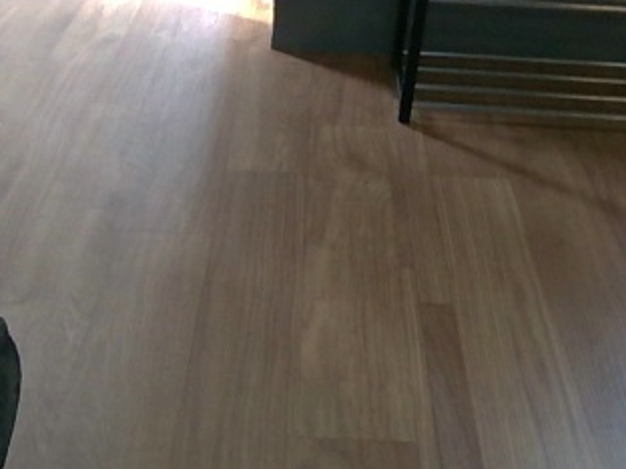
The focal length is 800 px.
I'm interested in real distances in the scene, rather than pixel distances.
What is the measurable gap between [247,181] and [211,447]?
1.345ft

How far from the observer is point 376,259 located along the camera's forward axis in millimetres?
925

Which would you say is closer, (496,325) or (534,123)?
(496,325)

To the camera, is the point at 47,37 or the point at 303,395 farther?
the point at 47,37

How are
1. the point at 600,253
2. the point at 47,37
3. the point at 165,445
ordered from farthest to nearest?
the point at 47,37 → the point at 600,253 → the point at 165,445

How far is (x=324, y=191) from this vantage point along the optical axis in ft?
3.377

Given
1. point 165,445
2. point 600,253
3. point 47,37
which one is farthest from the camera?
point 47,37

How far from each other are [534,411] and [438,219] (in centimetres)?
29.4

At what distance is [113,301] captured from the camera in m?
0.845

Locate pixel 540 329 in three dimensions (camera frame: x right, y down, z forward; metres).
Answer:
(0.235, 0.098, 0.852)

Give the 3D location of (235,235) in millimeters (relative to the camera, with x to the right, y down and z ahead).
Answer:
(-92, 0, 946)

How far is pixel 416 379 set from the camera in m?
0.789

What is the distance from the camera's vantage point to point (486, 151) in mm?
1127

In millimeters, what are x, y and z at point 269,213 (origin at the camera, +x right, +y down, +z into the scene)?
(-54, -27, 983)

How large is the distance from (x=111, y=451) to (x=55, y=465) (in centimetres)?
4.9

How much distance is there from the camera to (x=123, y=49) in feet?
4.373

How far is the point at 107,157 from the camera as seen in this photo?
106.0 centimetres

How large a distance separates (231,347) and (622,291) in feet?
1.428

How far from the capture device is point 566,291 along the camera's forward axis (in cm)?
90.0

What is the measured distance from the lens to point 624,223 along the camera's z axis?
1009 millimetres

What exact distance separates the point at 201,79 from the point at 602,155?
1.999 ft

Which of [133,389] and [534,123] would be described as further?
[534,123]

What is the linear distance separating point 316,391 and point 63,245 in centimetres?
34.8
